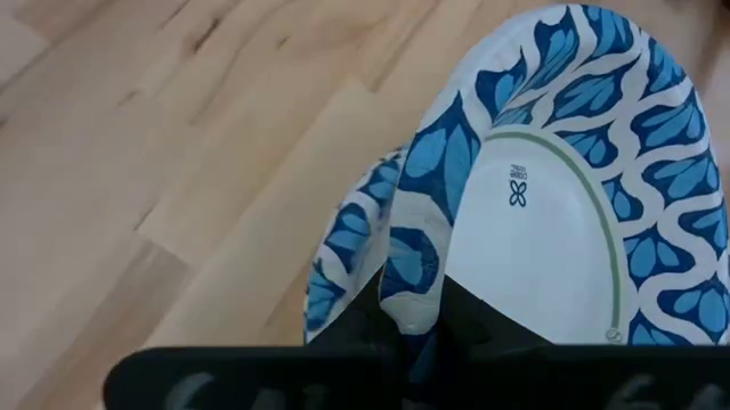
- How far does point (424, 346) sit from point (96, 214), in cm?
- Around 18.1 cm.
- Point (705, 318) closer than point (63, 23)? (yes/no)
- Yes
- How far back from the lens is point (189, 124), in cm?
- Maybe 20.1 cm.
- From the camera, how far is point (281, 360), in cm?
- Point (281, 360) sits about 3.5 cm away.
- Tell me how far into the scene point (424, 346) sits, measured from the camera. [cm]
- 7.6 cm.
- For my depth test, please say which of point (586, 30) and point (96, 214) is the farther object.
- Point (96, 214) is the farther one.
